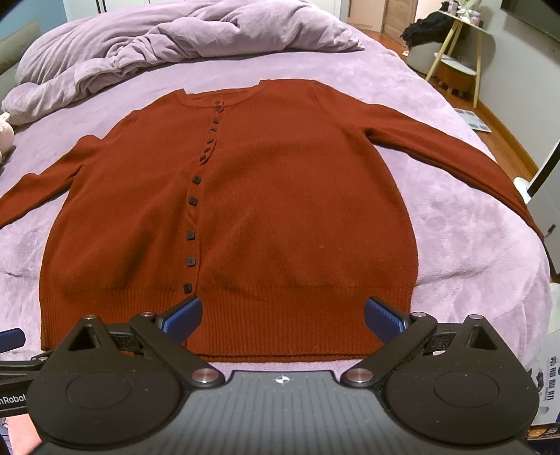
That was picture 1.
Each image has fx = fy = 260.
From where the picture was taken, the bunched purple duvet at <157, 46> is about 22.9 inches away.
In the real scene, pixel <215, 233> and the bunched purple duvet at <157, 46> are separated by 29.3 inches, point to point.
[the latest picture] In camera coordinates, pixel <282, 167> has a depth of 12.4 inches.
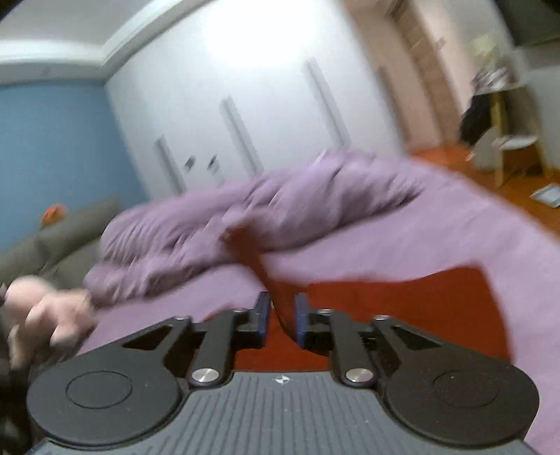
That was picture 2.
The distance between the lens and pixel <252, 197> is 34.2 inches.
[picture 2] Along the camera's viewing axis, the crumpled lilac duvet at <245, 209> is 31.3 inches out.
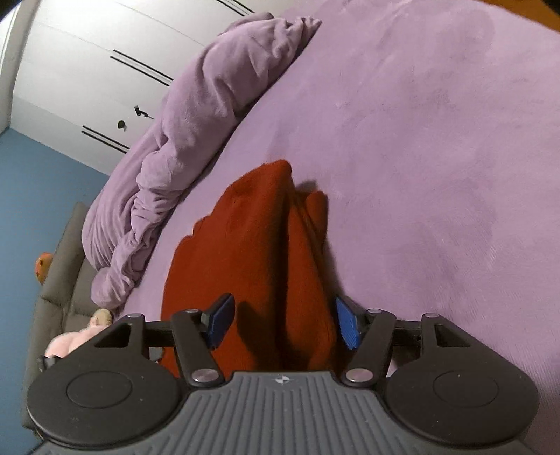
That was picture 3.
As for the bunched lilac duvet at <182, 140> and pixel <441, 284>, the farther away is the bunched lilac duvet at <182, 140>.
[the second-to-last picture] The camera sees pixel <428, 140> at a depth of 126.6 inches.
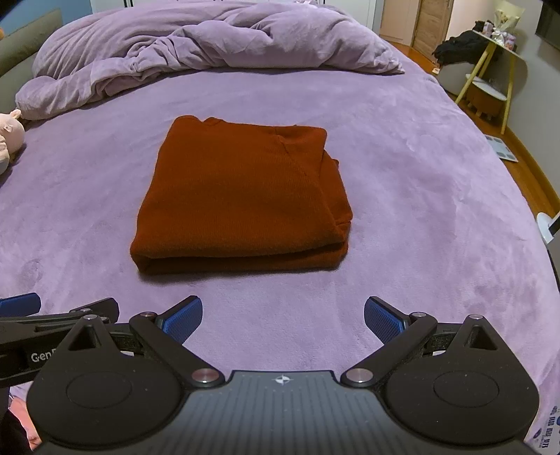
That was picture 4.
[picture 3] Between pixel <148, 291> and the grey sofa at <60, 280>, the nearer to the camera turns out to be pixel <148, 291>.
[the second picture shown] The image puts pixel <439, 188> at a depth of 23.5 inches.
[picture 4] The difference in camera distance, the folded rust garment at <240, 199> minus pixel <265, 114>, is -7.2 inches.
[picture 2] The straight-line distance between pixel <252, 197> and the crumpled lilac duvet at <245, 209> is 3.5 inches.
